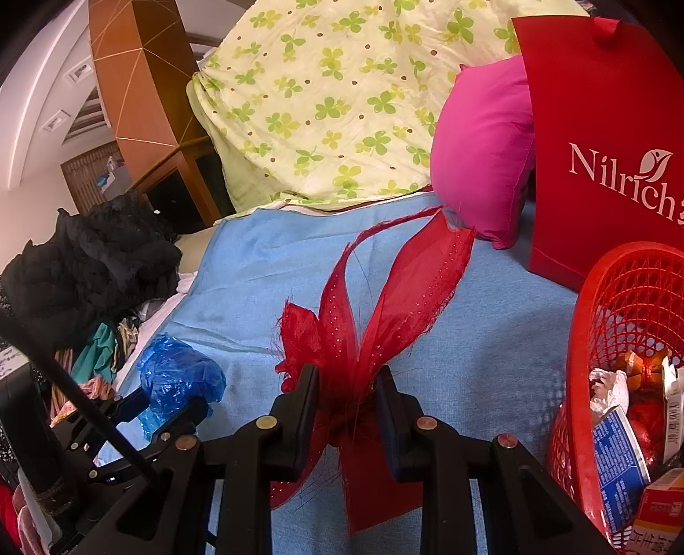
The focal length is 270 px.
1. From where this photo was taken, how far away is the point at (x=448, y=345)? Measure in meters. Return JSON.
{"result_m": 0.269}
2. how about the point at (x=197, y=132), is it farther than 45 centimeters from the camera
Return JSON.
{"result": true}
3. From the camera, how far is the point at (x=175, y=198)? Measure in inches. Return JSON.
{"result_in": 39.5}
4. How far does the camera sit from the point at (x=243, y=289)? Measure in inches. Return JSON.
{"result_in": 21.6}
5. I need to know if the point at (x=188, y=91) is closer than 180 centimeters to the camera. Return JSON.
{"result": true}
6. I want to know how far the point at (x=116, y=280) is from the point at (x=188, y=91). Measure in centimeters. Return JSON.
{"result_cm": 91.7}
